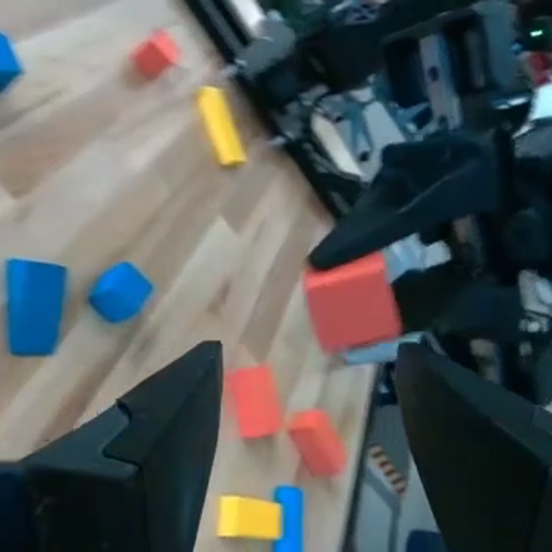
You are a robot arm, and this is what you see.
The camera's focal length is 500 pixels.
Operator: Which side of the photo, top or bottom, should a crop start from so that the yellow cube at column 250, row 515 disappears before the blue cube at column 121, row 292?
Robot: Bottom
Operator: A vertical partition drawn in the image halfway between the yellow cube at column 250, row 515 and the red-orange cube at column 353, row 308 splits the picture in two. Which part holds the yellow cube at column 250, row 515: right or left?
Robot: Left
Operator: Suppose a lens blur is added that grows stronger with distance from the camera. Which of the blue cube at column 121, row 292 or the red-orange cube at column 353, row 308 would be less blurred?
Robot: The red-orange cube
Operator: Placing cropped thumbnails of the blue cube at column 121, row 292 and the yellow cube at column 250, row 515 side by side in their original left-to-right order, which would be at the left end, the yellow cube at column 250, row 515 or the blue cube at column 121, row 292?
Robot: The blue cube
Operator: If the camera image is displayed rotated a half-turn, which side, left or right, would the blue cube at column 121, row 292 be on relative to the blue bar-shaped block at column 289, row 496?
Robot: Right
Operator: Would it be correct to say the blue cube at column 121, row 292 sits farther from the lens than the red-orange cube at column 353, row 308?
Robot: Yes
